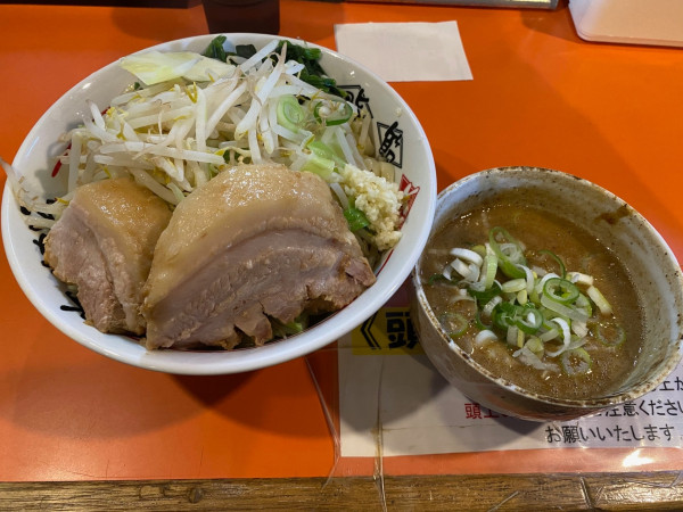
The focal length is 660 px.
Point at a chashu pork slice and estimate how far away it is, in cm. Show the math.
Position in the image: (249, 259)
Edge pixels: (142, 310), (343, 216)
Size in the image = √((343 − 142)² + (310 − 216)²) = 222 px
Actual size ≈ 9.2 cm
Depth = focal length × actual size / size in the image = 660 × 9.2 / 222 = 27.4 cm
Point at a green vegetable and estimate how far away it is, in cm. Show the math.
Position in the image: (311, 67)
Edge pixels: (284, 41), (342, 97)
Size in the image = √((342 − 284)² + (97 − 41)²) = 81 px
Actual size ≈ 4.3 cm
Depth = focal length × actual size / size in the image = 660 × 4.3 / 81 = 35.0 cm
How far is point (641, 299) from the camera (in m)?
0.324
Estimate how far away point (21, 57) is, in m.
0.474
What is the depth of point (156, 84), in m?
0.329
